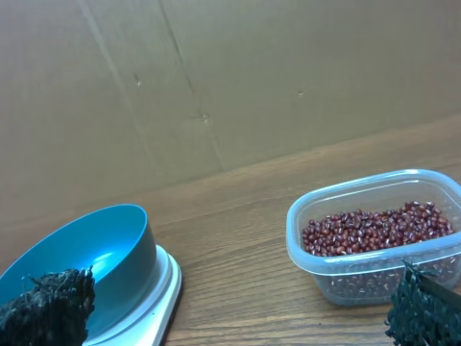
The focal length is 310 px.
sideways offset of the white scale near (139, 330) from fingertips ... 109 millimetres left
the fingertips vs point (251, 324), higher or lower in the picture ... higher
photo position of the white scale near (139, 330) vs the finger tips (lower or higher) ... lower
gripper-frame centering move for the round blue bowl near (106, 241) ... 186 millimetres left, 180 millimetres down
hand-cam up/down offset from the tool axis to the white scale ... 203 millimetres down
